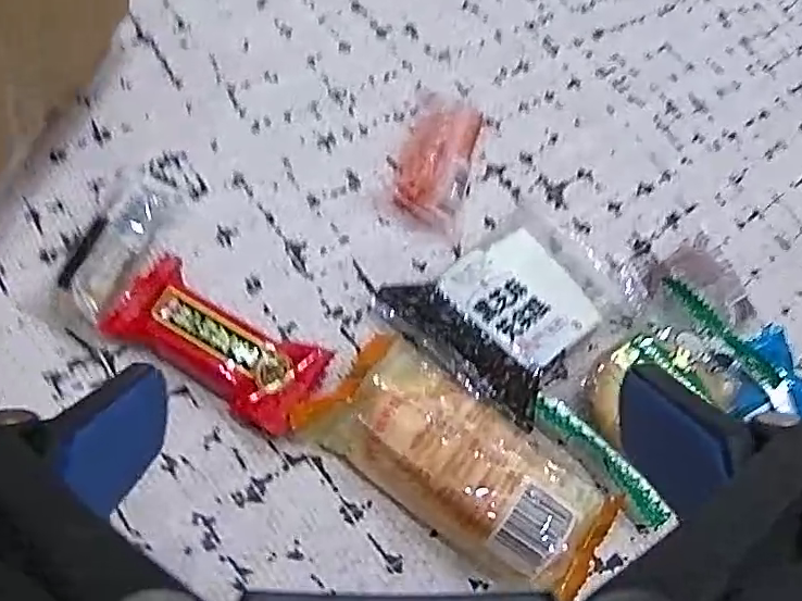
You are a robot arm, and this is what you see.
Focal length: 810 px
Does dragging the red bar leftward take it away from the middle of the image?
yes
If this photo were flipped left-to-right, would the red bar be to the right or left of the black-and-white packet @ (504, 305)?
right
